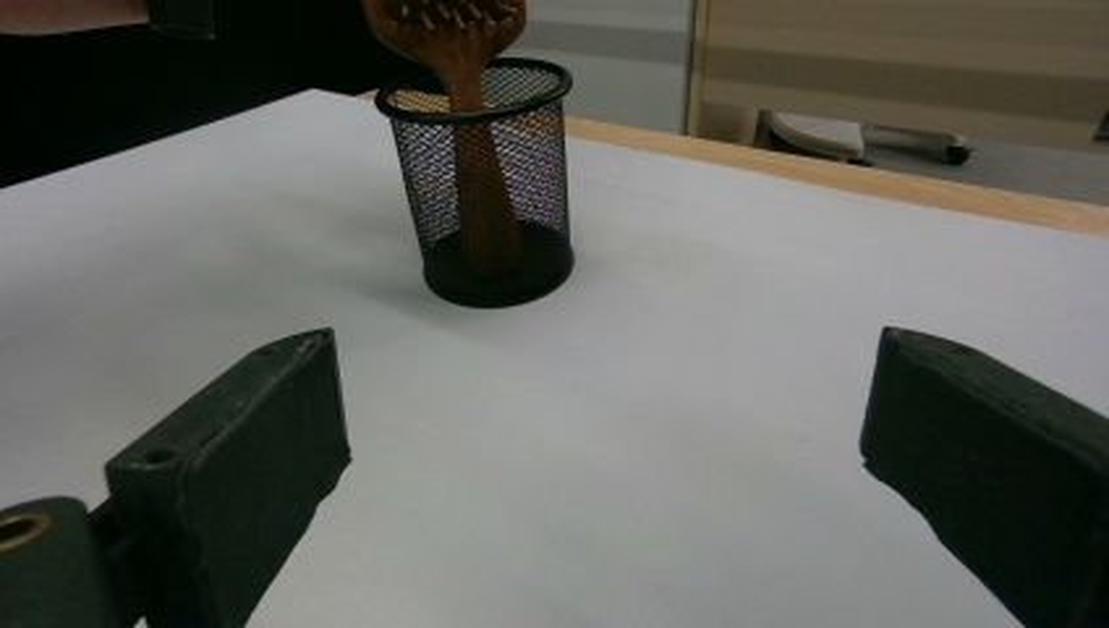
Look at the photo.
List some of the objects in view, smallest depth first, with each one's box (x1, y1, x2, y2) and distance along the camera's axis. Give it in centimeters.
1. black mesh pen holder: [377, 58, 573, 309]; 25.7 cm
2. brown wooden hairbrush: [364, 0, 526, 275]; 26.4 cm

